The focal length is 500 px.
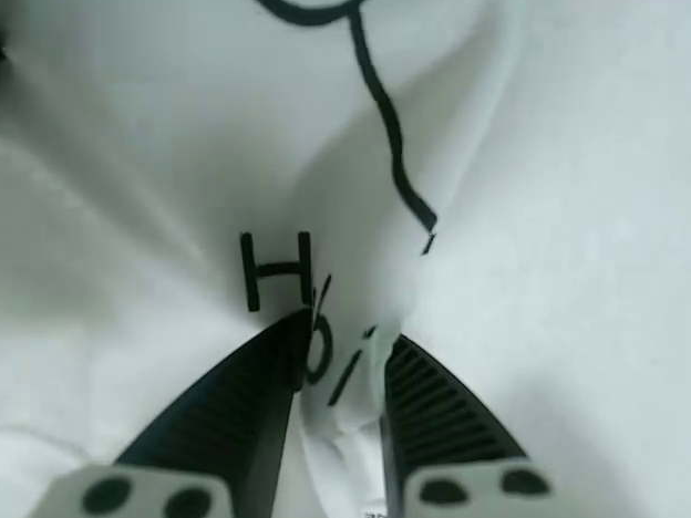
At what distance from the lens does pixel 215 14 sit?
0.347ft

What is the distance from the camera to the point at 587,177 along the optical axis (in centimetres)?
12.5

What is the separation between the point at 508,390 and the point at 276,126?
0.338 ft

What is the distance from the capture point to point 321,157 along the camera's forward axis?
0.119 metres

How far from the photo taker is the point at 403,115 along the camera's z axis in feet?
0.374

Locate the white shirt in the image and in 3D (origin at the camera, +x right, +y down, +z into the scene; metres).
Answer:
(328, 282), at (-0.004, 0.006, 0.128)

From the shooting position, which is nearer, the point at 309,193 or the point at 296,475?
the point at 309,193

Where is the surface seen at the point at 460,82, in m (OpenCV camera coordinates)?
(0.025, -0.039, 0.110)

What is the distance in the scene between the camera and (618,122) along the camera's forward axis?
0.392ft

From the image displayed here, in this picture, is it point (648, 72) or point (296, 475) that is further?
point (296, 475)

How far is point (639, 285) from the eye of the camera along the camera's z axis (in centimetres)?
13.7

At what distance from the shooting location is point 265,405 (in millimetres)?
99

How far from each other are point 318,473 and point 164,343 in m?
0.057

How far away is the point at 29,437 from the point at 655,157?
0.187m

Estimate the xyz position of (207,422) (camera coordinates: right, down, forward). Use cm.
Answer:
(-2.5, 3.0, 9.2)

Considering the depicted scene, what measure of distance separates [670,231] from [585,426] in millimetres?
67

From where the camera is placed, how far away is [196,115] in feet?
0.374

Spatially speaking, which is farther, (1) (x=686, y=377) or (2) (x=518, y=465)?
(1) (x=686, y=377)
